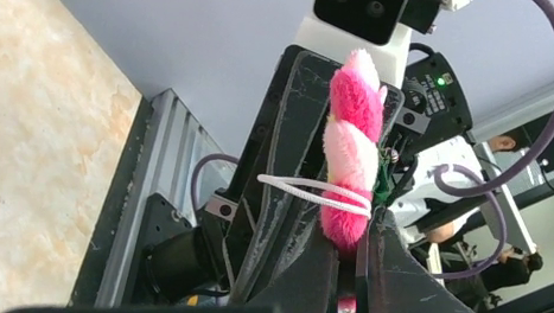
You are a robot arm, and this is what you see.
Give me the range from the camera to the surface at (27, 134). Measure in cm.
Approx. 47.7 cm.
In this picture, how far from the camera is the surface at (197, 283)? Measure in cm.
Approx. 50.2 cm.
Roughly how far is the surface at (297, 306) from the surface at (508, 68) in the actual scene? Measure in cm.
Approx. 77.3 cm.
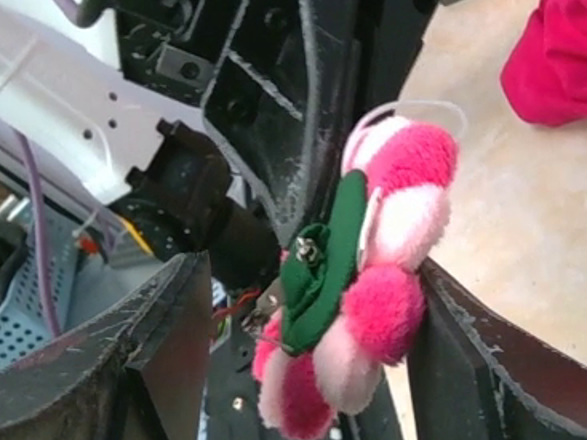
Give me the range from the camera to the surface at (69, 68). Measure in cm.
Approx. 47.5 cm.
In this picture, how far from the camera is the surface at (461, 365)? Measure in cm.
Approx. 8.7 cm.
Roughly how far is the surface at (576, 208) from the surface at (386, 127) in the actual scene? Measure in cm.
Approx. 29.2 cm.
